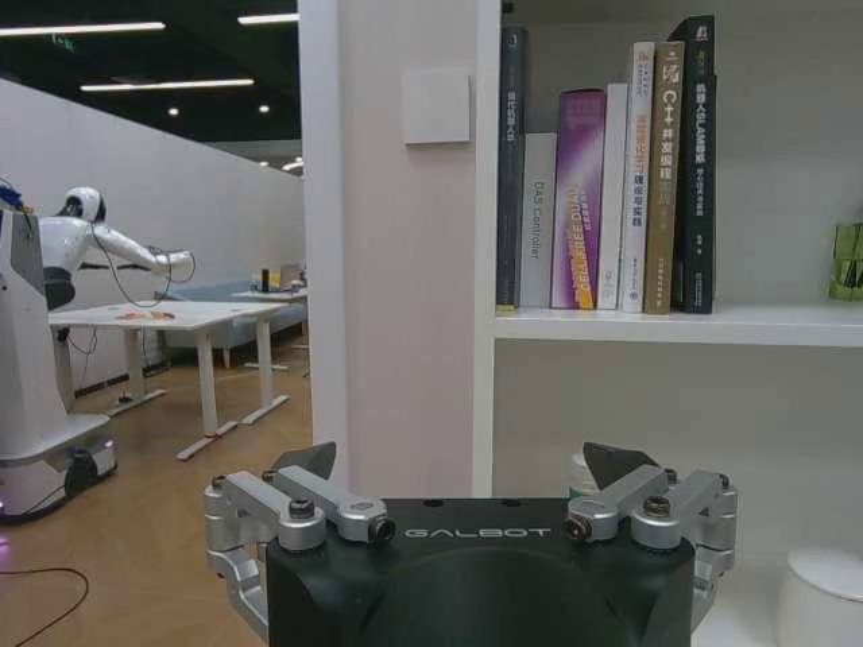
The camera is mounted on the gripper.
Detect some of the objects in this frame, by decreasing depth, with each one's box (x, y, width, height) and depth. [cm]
1. blue sofa: [165, 280, 142, 88]; 481.9 cm
2. white table: [232, 288, 75, 15]; 457.3 cm
3. white table: [49, 302, 240, 159]; 300.6 cm
4. white wall switch: [402, 69, 69, 75]; 66.7 cm
5. white book: [520, 133, 37, 174]; 50.4 cm
6. purple book: [552, 89, 53, 220]; 49.2 cm
7. white canister: [775, 549, 88, 98]; 48.7 cm
8. white book: [597, 84, 31, 226]; 48.4 cm
9. black book: [670, 16, 46, 298]; 47.4 cm
10. black book: [496, 27, 31, 282]; 47.1 cm
11. white book: [619, 42, 36, 271]; 45.6 cm
12. brown book: [645, 42, 39, 272]; 44.4 cm

